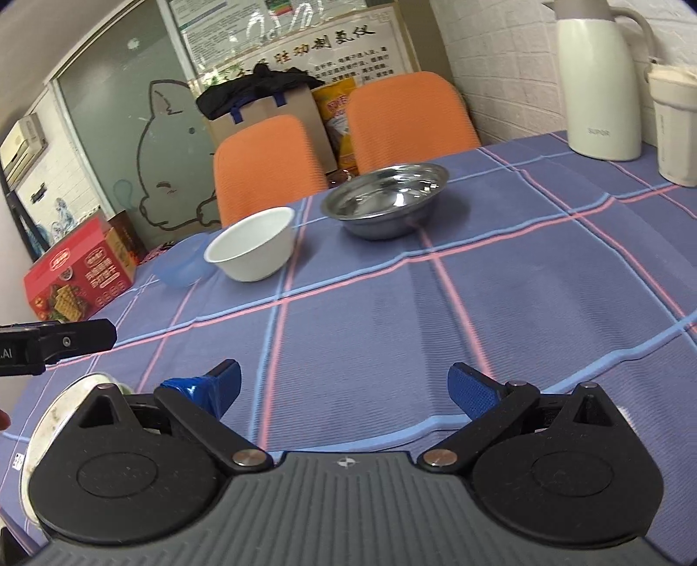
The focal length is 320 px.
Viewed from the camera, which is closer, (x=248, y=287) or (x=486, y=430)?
(x=486, y=430)

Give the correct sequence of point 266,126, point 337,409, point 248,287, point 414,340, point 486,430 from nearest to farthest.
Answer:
point 486,430, point 337,409, point 414,340, point 248,287, point 266,126

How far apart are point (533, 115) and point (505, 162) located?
0.46 meters

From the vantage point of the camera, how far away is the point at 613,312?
0.533 feet

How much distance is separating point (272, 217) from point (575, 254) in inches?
13.23

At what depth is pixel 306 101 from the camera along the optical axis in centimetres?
105.4

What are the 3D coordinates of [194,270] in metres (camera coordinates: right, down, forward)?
(-0.210, -0.020, 0.404)

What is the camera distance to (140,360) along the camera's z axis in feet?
1.00

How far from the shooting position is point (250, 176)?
35.96 inches

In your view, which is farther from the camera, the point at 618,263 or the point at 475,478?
the point at 618,263

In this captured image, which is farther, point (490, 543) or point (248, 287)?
point (248, 287)

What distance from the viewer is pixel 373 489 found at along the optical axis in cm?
4.7

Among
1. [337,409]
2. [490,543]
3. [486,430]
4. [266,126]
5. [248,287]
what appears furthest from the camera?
[266,126]

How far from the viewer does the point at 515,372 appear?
6.49 inches

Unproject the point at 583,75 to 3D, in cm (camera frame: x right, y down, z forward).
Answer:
(31.3, -28.0, 27.9)

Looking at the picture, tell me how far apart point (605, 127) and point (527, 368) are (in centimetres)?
38.1

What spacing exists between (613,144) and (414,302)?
37.7 centimetres

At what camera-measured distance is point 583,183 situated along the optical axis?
297 millimetres

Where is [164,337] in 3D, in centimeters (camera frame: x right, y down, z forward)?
(-21.3, 6.0, 32.7)

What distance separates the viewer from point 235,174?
91.8 cm

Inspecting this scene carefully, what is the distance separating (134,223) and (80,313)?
1.35 meters

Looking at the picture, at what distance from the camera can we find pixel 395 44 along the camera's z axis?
1.05 metres

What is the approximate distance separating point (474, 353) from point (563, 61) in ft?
1.42
